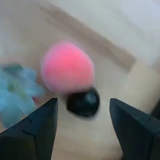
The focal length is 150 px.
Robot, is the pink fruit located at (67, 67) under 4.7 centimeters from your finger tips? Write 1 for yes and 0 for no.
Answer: 1
